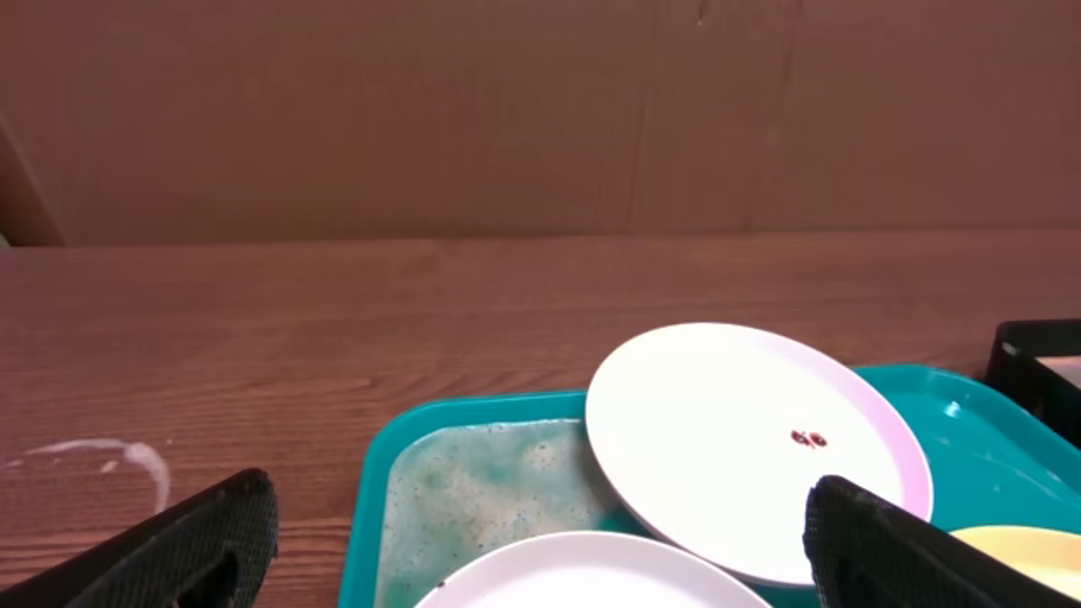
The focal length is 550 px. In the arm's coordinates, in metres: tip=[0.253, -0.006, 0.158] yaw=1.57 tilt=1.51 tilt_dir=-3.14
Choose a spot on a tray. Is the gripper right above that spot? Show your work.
Tray: at (441, 514)
Going straight down, the gripper lands: below the picture
Error right in the picture ≈ -0.049 m
Error up in the picture ≈ 0.128 m
Picture right, in the arm's axes = (cos(yaw), sin(yaw)) = (cos(1.57), sin(1.57)) = (0.001, 1.000)
Picture up, in the arm's axes = (-sin(yaw), cos(yaw)) = (-1.000, 0.001)
Move = error right · picture right + error up · picture up = -0.049 · (0.001, 1.000) + 0.128 · (-1.000, 0.001) = (-0.128, -0.049) m
Target = tip + move = (0.253, -0.006) + (-0.128, -0.049) = (0.125, -0.055) m
Length of the move = √((-0.128)² + (-0.049)²) = 0.137 m
Lined up (within 0.02 m)? 0.137 ≥ 0.02, so no
